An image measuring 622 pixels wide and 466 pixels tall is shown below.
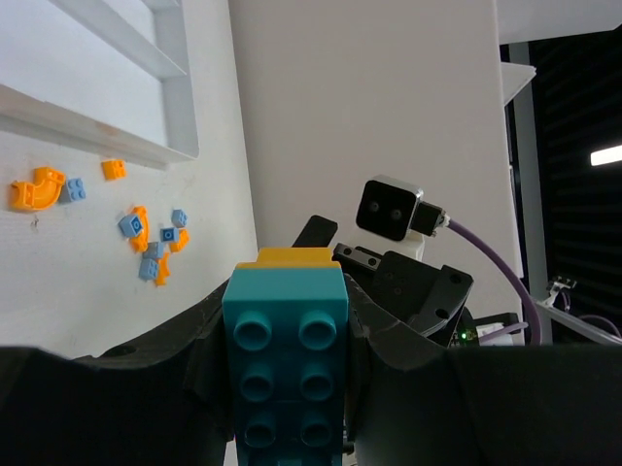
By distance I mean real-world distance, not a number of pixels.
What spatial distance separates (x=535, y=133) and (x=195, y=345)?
4035mm

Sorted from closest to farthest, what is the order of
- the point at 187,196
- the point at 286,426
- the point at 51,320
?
the point at 286,426 < the point at 51,320 < the point at 187,196

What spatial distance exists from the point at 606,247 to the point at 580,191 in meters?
0.49

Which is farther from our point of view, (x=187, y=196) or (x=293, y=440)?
(x=187, y=196)

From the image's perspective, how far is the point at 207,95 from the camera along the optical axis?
1.955ft

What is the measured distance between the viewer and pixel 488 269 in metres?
0.81

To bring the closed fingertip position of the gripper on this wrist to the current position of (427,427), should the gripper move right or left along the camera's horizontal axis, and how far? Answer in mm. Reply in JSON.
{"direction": "right", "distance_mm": 20}

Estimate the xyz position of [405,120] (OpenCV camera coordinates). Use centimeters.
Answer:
(19.3, -24.5, 79.0)

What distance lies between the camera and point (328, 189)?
0.82 metres

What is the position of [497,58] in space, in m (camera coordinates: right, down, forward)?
(0.375, -0.366, 0.766)

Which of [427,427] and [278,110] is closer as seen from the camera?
[427,427]

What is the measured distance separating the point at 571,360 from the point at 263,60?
878 millimetres

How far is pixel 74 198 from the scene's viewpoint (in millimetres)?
270

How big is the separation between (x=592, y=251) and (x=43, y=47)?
358.5 cm

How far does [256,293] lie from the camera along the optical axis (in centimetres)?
9.7

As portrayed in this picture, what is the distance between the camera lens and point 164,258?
39.3 cm

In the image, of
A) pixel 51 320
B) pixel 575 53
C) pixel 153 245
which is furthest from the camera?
pixel 575 53

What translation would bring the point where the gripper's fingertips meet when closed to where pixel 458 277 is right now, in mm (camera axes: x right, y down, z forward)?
(100, 9, 96)

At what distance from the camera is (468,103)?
0.78 metres

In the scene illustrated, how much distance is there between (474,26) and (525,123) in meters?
3.17

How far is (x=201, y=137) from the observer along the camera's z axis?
553 millimetres

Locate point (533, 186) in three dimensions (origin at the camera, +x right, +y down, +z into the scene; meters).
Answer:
(2.016, -0.473, 3.453)

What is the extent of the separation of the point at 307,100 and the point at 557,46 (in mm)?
3327

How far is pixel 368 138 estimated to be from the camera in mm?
800

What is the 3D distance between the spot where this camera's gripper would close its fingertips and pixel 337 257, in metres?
0.14

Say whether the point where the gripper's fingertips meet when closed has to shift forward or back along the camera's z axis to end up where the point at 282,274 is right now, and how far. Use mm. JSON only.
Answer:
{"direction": "back", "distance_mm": 42}

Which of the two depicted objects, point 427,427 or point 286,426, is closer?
point 427,427
